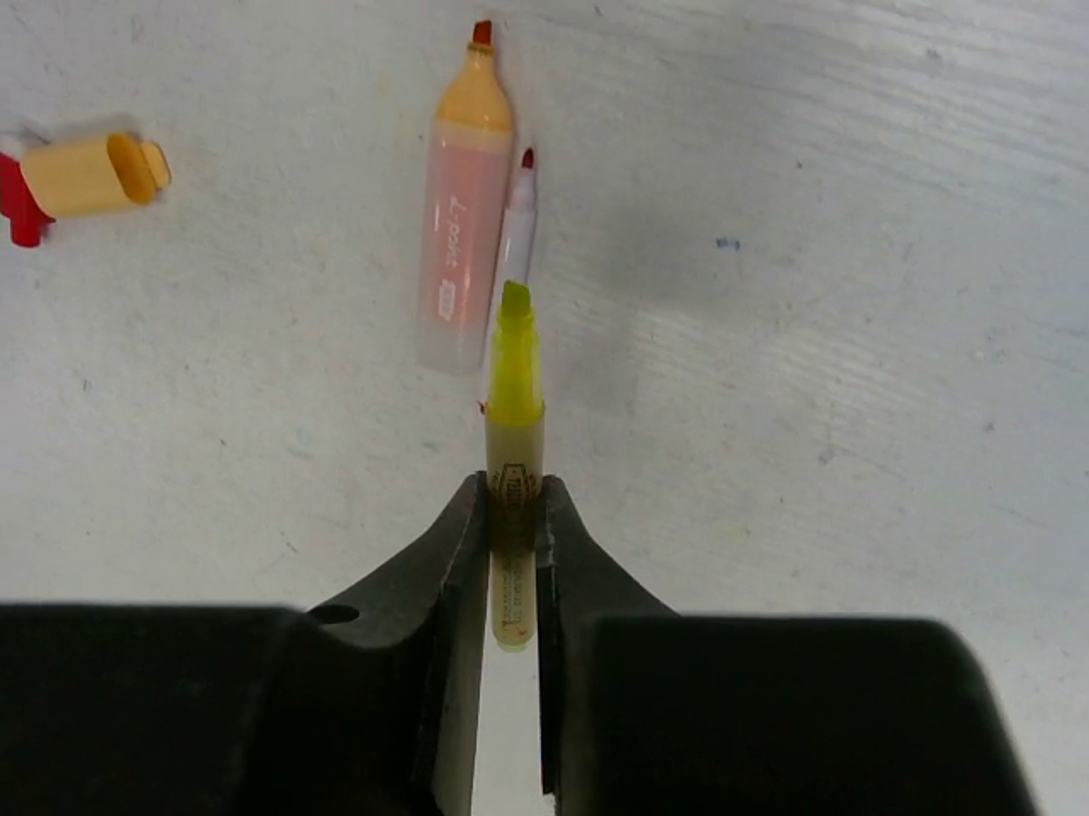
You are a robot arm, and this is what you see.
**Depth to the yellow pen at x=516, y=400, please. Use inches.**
Roughly 4.7 inches.

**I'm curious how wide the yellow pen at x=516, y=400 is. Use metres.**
I'd put it at 0.010 metres.

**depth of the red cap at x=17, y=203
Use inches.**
It's about 9.3 inches away.

